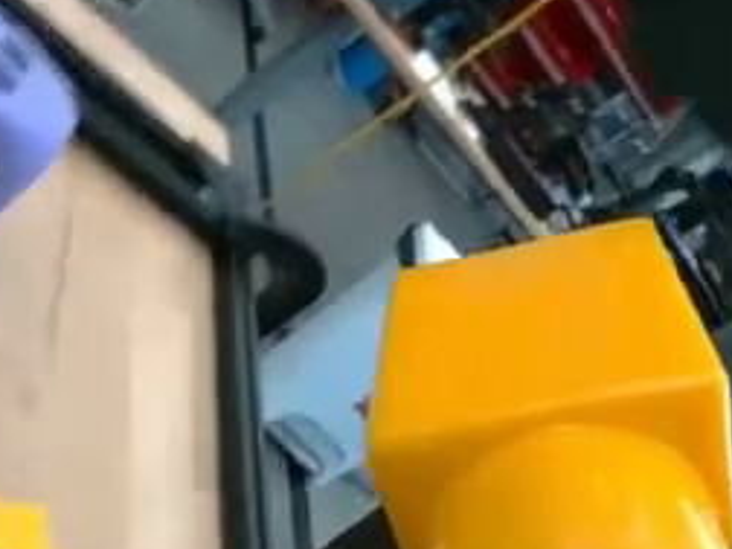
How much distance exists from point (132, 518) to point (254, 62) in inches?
134.79

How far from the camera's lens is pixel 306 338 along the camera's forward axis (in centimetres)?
221.7

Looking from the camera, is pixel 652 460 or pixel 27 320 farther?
pixel 27 320

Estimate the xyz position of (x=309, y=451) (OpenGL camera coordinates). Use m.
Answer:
(-0.133, -0.436, -2.303)

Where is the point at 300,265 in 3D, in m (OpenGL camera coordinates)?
(-0.046, 0.005, -0.718)

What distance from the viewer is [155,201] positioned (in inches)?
26.35

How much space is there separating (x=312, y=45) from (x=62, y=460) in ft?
7.609

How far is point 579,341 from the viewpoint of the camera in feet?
0.288

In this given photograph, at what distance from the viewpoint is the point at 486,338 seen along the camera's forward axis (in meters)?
0.092

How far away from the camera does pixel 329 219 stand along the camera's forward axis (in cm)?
354.1

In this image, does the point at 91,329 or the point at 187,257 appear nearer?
the point at 91,329

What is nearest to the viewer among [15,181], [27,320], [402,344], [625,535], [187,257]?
[625,535]

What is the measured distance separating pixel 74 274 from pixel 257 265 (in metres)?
0.180

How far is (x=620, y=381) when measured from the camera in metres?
0.080

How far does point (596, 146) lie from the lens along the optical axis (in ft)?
10.019

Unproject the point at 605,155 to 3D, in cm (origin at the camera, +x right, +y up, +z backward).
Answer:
(79.7, 39.1, -308.5)

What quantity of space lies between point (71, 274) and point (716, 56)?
0.465 metres

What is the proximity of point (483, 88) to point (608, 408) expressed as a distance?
2.841 metres

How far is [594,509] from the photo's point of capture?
7.1 centimetres

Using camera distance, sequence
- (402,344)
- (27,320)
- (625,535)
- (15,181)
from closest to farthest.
1. (625,535)
2. (402,344)
3. (15,181)
4. (27,320)

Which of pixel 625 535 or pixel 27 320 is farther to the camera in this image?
pixel 27 320

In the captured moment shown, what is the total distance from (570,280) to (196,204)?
597mm

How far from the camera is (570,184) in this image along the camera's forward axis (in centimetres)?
301.2
